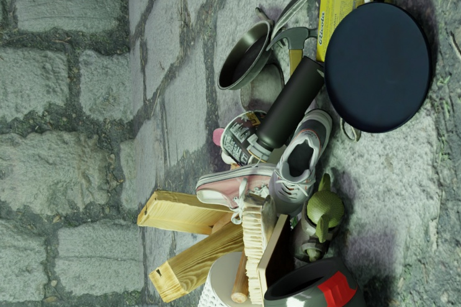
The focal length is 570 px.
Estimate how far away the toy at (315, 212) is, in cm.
106.8
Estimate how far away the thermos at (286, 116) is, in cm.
109.3
